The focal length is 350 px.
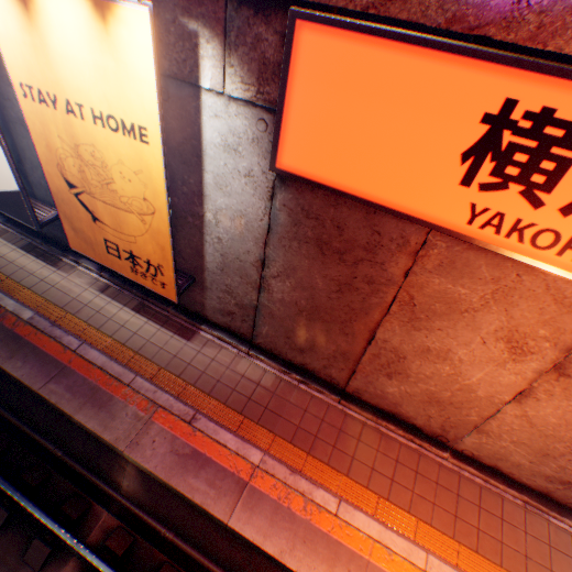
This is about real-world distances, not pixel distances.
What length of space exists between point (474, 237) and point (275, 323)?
3.66 meters

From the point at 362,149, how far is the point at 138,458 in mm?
5663

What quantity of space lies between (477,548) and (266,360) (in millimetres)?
4353

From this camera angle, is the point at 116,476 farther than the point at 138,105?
Yes

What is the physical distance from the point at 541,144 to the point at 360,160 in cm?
156

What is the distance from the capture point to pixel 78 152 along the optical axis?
16.1 feet

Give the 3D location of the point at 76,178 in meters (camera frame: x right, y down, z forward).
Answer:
(-3.34, -1.71, 5.33)

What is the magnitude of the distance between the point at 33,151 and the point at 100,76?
3.81 meters

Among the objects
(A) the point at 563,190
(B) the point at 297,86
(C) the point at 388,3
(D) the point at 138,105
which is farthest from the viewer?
(D) the point at 138,105

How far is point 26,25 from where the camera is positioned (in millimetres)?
3915

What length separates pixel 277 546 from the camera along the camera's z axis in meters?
5.25

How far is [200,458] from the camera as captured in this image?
5853 millimetres

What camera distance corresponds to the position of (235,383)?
6846mm

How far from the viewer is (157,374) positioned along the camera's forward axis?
6.69 metres

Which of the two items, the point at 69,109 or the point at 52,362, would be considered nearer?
the point at 69,109

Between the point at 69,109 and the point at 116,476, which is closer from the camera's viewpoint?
the point at 69,109

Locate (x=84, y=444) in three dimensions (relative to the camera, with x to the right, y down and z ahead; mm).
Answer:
(-3727, 2911, 6398)

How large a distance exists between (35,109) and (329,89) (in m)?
4.27

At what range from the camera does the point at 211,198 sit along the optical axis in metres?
5.28

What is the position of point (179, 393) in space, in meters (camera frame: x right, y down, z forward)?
(-1.99, 1.98, 6.52)

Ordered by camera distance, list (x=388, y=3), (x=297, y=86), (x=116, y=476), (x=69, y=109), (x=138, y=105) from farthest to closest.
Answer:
(x=116, y=476) > (x=69, y=109) > (x=138, y=105) > (x=297, y=86) > (x=388, y=3)

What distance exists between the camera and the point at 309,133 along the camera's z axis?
3.85 meters

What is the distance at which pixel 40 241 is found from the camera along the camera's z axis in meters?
8.45
